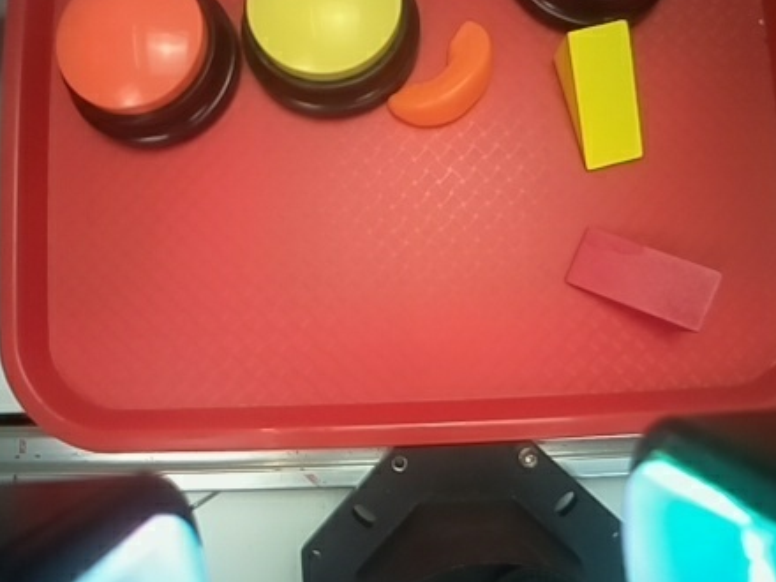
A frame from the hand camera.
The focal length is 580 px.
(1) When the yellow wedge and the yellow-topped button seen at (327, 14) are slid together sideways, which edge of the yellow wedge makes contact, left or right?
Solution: Left.
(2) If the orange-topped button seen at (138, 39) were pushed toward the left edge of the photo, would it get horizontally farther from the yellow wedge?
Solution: Yes.
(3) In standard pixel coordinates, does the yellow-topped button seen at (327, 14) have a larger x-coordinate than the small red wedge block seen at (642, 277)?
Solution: No.
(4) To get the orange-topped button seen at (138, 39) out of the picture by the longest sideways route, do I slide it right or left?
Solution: Right.
